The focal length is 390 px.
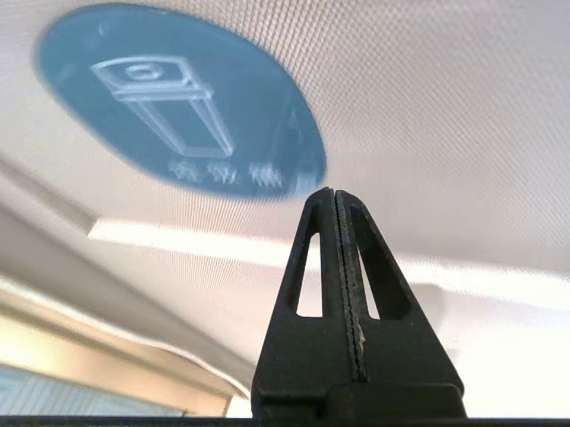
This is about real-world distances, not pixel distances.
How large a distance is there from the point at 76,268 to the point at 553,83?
0.34m

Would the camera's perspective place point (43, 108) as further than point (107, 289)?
No

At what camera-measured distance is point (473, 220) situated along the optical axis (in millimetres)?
141

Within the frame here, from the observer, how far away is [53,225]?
0.895 ft

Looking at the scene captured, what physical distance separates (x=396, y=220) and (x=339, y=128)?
53 mm

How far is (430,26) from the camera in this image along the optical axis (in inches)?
3.51

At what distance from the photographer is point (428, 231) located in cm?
15.6

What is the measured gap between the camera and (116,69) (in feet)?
0.42

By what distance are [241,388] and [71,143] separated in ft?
1.90

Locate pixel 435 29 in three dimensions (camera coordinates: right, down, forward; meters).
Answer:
(0.035, -0.043, 0.090)

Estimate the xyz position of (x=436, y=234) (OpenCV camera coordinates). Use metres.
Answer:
(0.062, 0.009, 0.156)

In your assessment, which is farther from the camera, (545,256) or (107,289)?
(107,289)

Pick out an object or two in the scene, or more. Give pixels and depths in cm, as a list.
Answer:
- dark blue oval sticker (180, 101): 13.3 cm
- beige flap panel (454, 118): 10.6 cm

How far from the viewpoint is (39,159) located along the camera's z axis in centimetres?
20.1

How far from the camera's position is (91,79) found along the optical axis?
0.446 ft

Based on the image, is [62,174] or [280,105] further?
[62,174]

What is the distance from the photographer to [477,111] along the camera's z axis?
0.330 feet
